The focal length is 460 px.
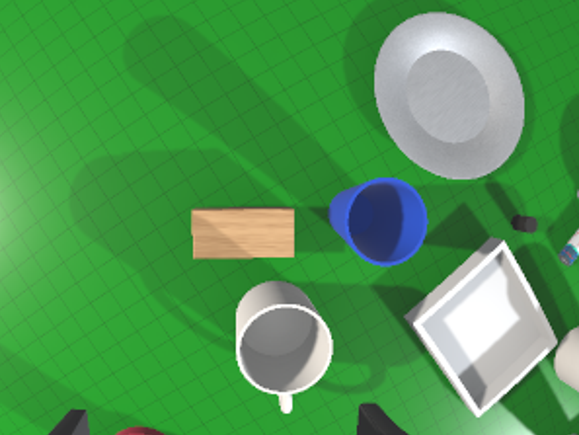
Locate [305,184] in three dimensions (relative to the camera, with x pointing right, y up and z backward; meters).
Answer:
(0.016, 0.034, -0.464)

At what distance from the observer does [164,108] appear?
0.441 metres

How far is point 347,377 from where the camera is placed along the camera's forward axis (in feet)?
1.588

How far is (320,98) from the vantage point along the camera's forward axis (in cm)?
46.0

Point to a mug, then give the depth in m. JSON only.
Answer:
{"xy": [281, 340], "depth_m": 0.468}

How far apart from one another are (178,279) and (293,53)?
0.857 ft

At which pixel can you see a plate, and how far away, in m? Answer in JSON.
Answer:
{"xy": [449, 96], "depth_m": 0.473}

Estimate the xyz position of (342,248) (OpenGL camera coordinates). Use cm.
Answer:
(5.5, -3.2, -47.3)

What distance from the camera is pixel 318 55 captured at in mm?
457

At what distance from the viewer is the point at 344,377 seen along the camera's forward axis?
0.484m

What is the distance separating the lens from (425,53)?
46.7 cm

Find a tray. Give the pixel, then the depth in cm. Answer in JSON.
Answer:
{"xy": [484, 326], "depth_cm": 49.8}

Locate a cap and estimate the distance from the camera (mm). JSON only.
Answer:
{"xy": [525, 223], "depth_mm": 468}

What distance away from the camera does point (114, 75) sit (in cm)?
43.2

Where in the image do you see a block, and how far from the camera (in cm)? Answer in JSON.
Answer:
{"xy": [242, 233], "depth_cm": 41.7}

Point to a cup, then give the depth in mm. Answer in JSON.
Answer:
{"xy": [381, 219], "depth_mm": 450}

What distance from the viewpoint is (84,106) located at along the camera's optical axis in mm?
430
